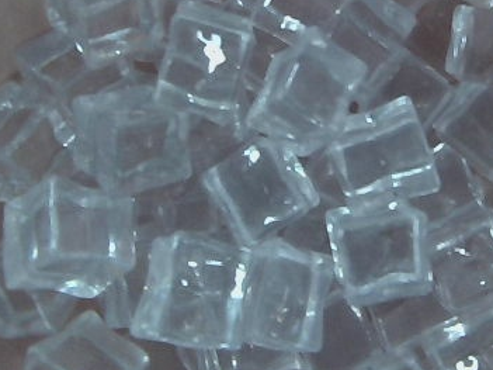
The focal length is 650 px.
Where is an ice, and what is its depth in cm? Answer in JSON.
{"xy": [68, 232], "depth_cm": 15.7}
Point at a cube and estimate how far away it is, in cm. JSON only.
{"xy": [261, 187], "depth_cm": 16.8}
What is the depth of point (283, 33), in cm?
17.1
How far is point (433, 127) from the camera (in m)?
0.18
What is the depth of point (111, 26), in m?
0.16
